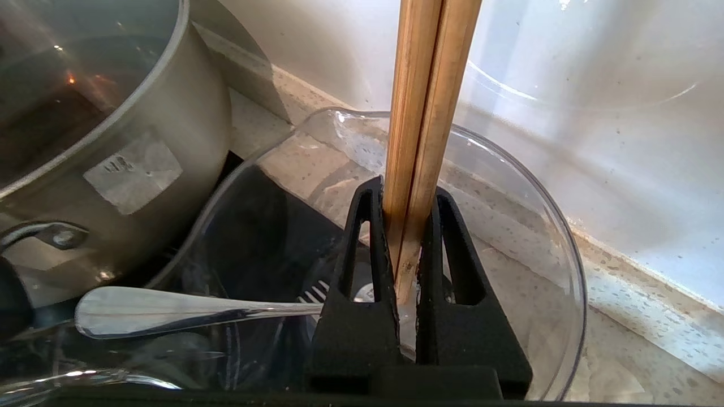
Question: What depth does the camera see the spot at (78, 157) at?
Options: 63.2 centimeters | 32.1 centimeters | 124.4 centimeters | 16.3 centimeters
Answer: 16.3 centimeters

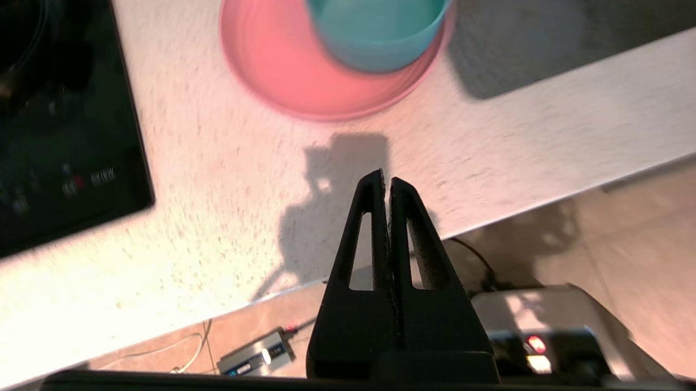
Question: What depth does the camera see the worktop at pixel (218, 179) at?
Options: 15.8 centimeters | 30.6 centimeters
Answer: 30.6 centimeters

